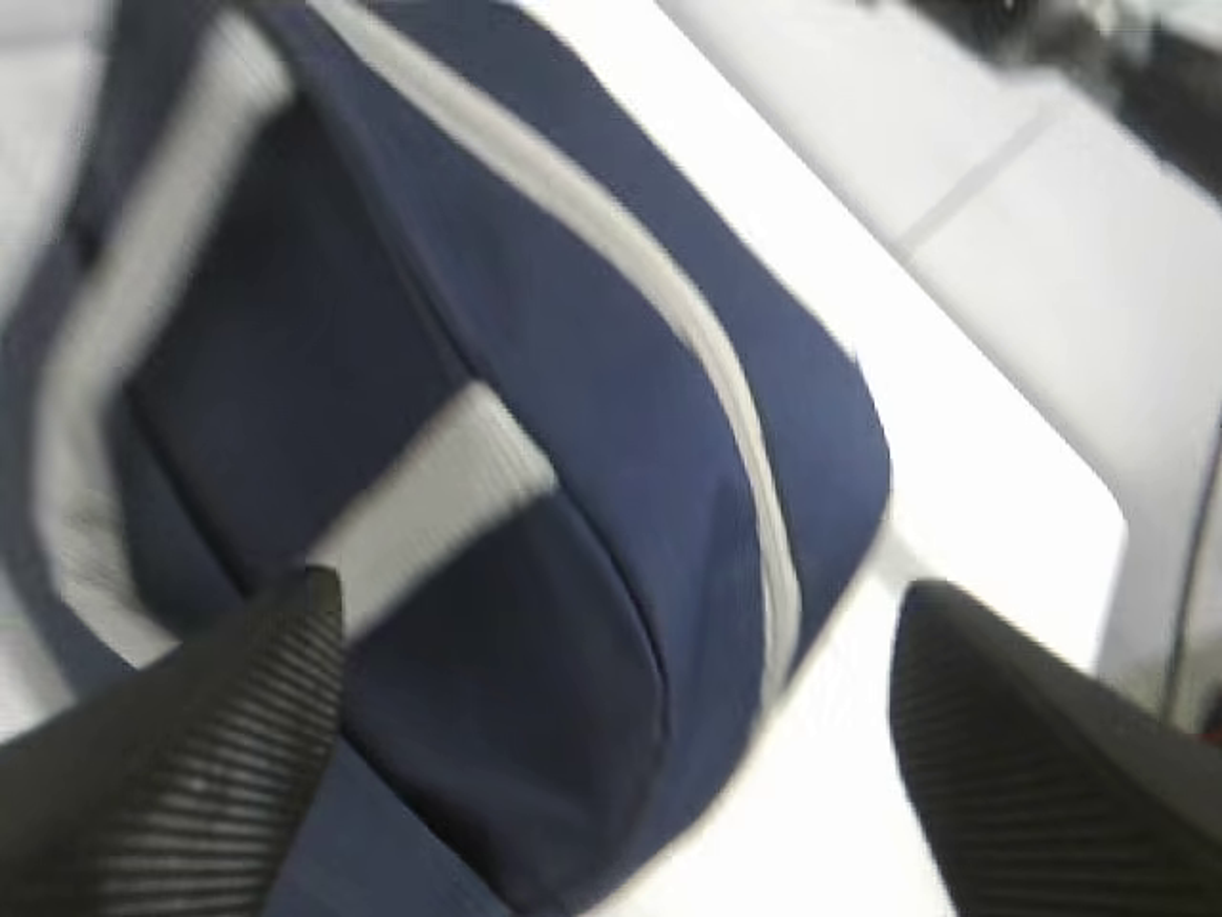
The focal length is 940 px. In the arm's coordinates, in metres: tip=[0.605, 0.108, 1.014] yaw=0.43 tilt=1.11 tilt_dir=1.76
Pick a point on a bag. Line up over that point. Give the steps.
Bag: pixel (480, 383)
Where the gripper would land: below the image
Offset right in the image ≈ -0.020 m
Offset up in the image ≈ 0.058 m
Image right, in the arm's axes = (cos(yaw), sin(yaw)) = (cos(0.43), sin(0.43)) = (0.909, 0.417)
Image up, in the arm's axes = (-sin(yaw), cos(yaw)) = (-0.417, 0.909)
Move = offset right × image right + offset up × image up = -0.020 × (0.909, 0.417) + 0.058 × (-0.417, 0.909) = (-0.042, 0.044) m
Goal = tip + move = (0.605, 0.108) + (-0.042, 0.044) = (0.563, 0.152) m
Length of the move = √((-0.042)² + 0.044²) = 0.061 m
Lined up already (within 0.02 m)? 0.061 ≥ 0.02, so no
